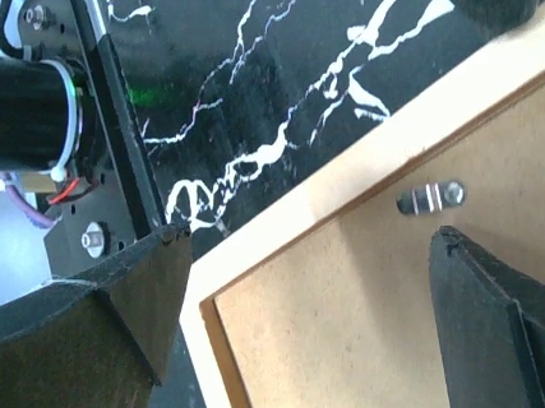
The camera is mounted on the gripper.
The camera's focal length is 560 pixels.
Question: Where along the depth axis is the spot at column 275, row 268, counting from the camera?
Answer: 21 cm

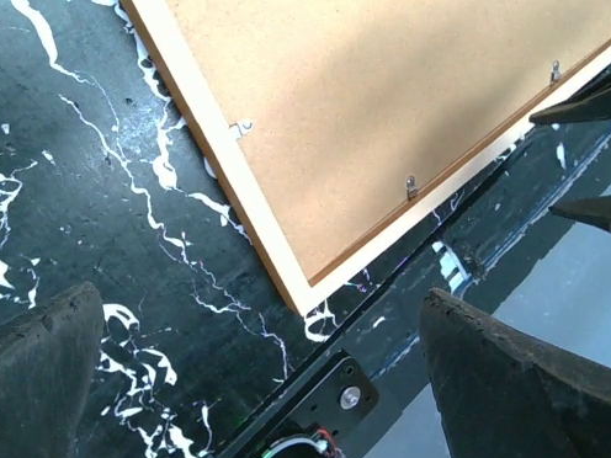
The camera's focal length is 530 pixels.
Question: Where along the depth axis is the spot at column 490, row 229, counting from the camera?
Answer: 49 cm

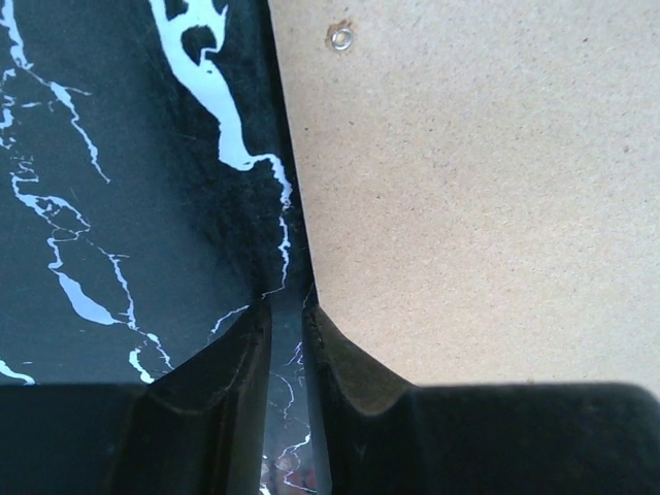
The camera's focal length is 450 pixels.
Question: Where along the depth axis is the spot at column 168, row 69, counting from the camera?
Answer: 9 cm

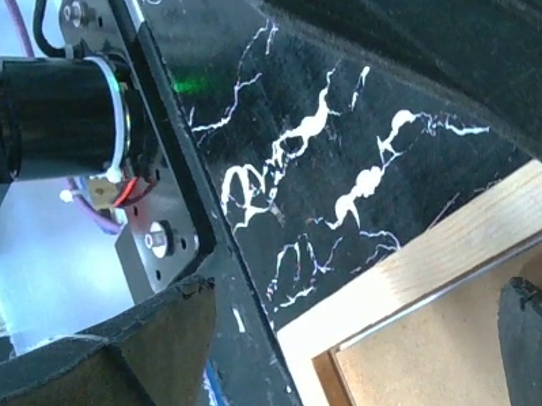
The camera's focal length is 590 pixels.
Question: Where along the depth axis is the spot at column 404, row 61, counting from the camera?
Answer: 10 cm

